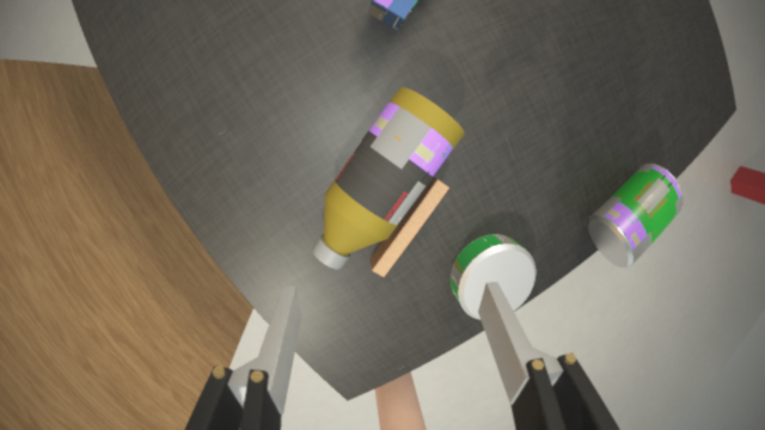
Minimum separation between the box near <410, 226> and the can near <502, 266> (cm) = 6 cm
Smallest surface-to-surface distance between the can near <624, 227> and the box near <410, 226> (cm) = 17 cm
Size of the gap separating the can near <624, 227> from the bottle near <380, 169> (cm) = 18 cm
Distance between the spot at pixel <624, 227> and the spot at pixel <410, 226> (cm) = 22 cm
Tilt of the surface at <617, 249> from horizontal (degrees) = 90 deg
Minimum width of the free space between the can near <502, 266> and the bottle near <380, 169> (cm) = 8 cm
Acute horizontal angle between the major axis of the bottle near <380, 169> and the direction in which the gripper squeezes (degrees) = 55 deg
